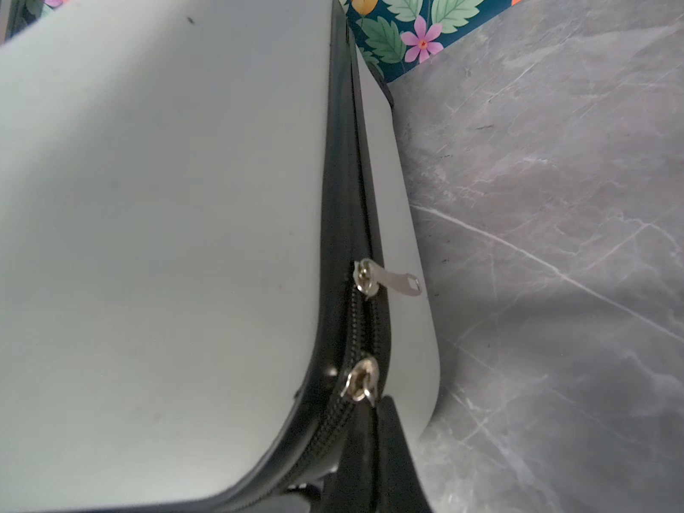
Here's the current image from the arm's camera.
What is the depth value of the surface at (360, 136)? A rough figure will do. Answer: Maybe 0.15 m.
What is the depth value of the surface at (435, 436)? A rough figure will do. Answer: Maybe 0.17 m.
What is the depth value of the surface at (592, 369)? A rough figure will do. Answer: Maybe 0.13 m.
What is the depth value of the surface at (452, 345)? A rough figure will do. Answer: Maybe 0.18 m.
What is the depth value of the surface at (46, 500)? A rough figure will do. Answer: Maybe 0.07 m.
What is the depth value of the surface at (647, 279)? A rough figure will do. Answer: Maybe 0.13 m.
